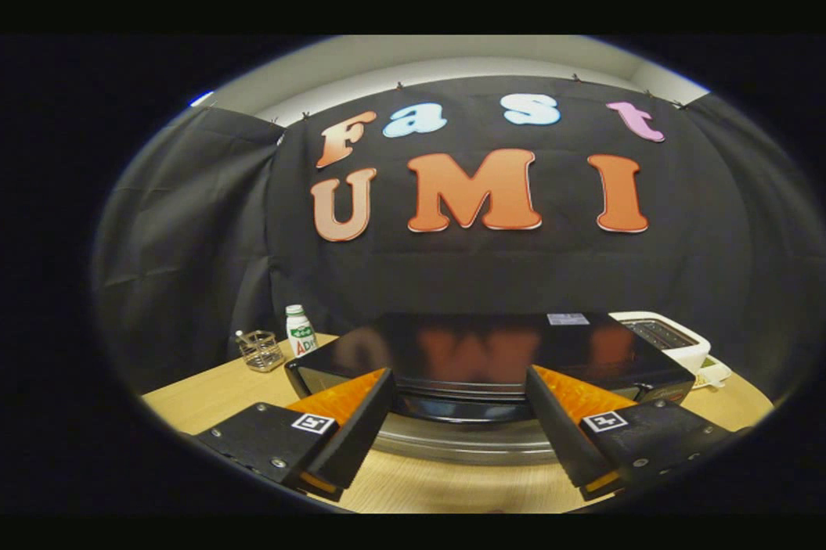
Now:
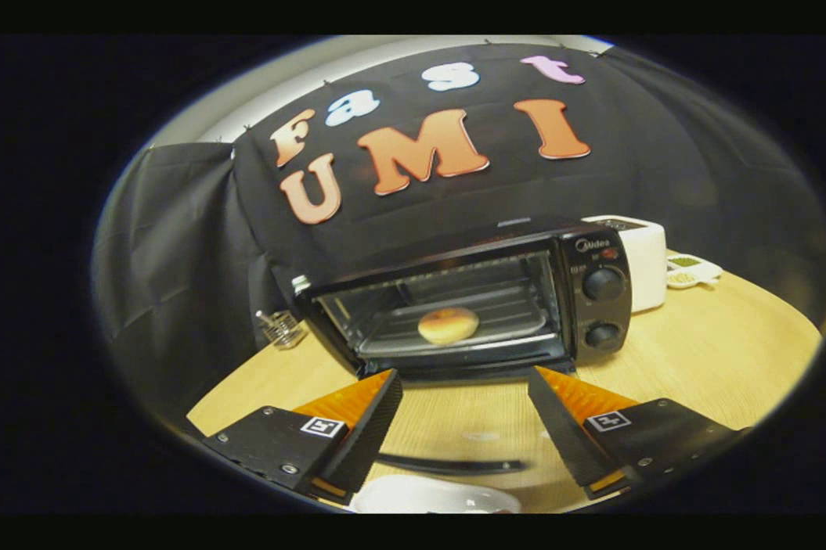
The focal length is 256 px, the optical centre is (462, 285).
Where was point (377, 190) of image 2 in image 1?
[411, 225]
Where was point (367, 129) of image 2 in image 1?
[423, 151]
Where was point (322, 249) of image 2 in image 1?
[331, 272]
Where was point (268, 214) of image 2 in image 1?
[288, 216]
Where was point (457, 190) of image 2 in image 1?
[496, 247]
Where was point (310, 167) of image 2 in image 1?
[349, 177]
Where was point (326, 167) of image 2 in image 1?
[365, 183]
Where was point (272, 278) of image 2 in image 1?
[268, 284]
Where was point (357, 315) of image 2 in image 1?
hidden
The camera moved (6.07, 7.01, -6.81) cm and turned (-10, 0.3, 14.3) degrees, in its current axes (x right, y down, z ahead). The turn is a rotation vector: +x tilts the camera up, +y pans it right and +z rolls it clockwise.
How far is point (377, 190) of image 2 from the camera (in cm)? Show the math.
Match in image 1: (411, 225)
Lens distortion: too large to triangulate
Depth ~ 74.7 cm
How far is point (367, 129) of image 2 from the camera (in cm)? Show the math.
Match in image 1: (423, 151)
Lens distortion: too large to triangulate
Depth ~ 65.7 cm
